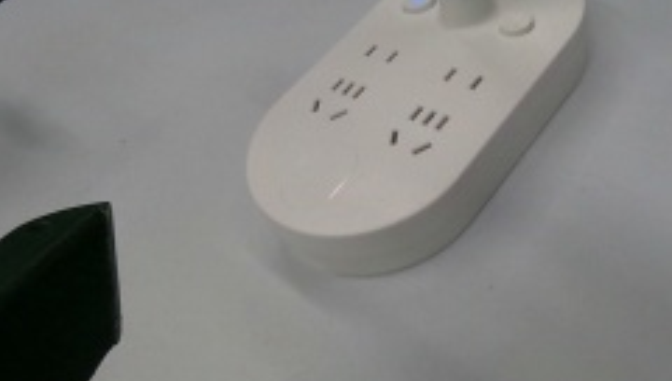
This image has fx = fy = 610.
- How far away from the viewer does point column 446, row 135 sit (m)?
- Roughly 0.231 m.
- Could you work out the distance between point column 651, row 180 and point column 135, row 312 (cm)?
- It's about 21.8 cm.
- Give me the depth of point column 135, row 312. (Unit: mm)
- 269 mm, roughly.
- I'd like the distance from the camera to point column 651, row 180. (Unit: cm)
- It's roughly 22.5 cm from the lens.
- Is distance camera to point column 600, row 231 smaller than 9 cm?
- No
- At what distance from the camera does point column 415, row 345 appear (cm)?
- Looks like 21.7 cm.
